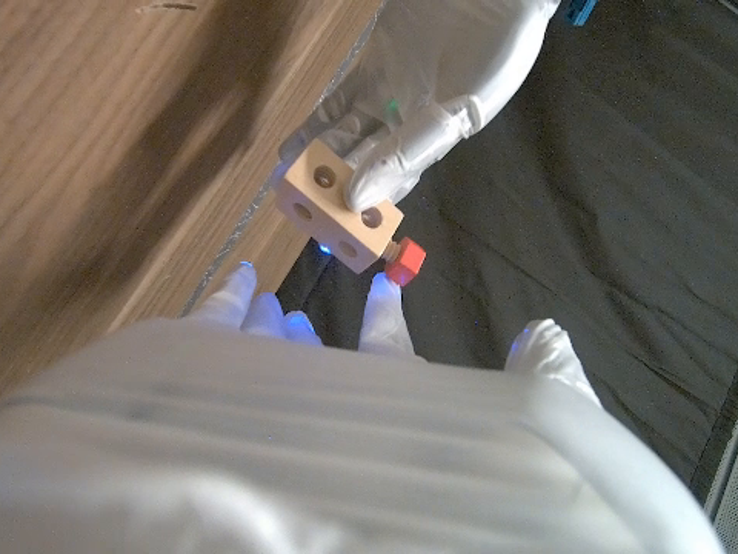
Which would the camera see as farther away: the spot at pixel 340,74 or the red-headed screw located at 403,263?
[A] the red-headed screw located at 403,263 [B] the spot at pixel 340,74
B
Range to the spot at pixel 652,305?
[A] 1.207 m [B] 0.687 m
B
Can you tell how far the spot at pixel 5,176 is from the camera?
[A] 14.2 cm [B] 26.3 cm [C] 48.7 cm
A
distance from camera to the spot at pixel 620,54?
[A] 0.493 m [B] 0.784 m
B
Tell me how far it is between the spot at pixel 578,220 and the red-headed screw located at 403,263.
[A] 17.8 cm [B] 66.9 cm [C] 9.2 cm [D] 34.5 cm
B
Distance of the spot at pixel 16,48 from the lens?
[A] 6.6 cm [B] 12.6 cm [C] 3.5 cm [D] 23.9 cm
B
